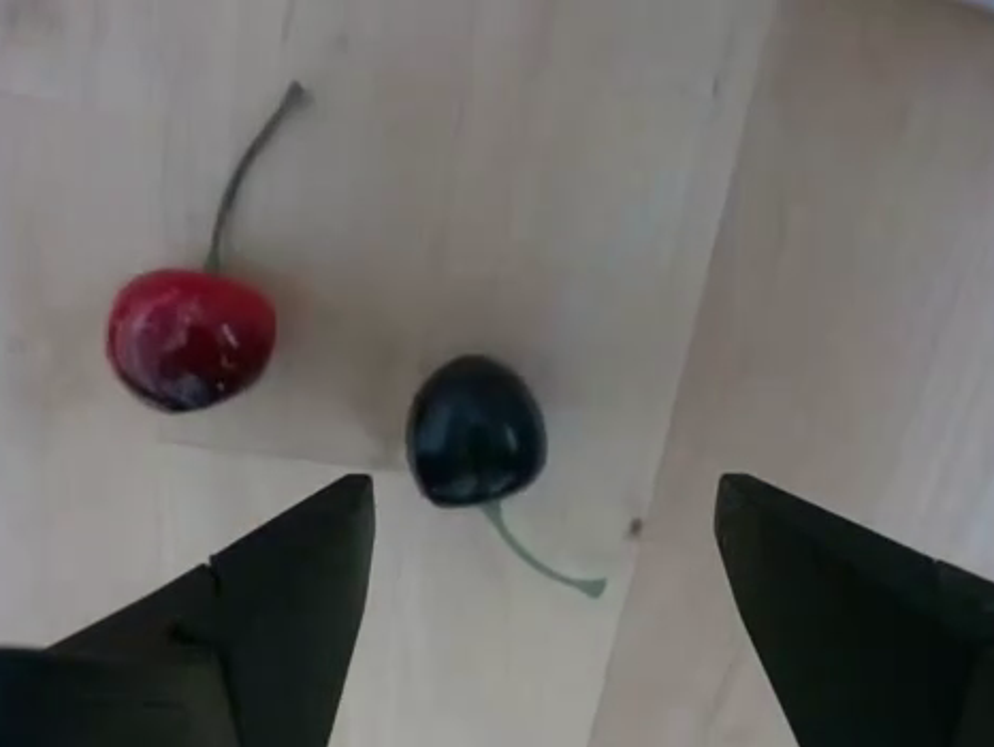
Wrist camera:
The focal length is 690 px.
Q: After an up-down flip of the picture, where would the red cherry seen at 190,338 sit relative to the near-black cherry seen at 474,430: right or left?
1. left 2. right
A: 1
Q: If the wrist rolled 180 degrees so the camera is upside down, would the near-black cherry seen at 474,430 show up to the left or right of the red cherry seen at 190,338?
1. left 2. right
A: 1
